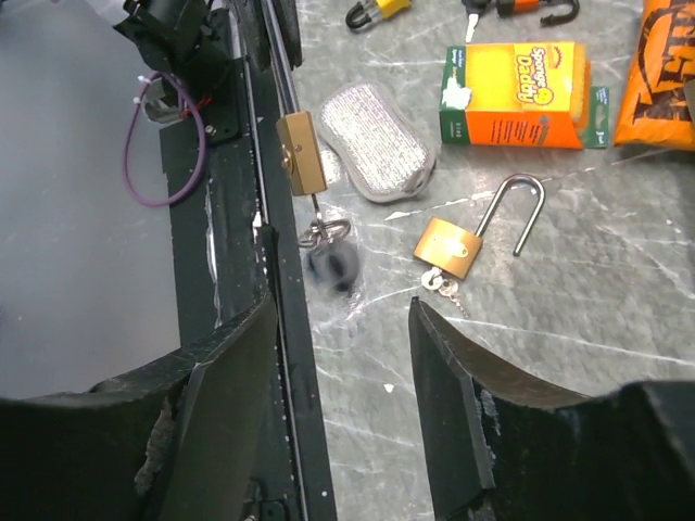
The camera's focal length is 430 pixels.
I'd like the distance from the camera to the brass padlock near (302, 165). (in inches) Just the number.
5.4
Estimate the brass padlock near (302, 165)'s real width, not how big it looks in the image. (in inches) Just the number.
0.5
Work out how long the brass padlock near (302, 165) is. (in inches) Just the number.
1.0
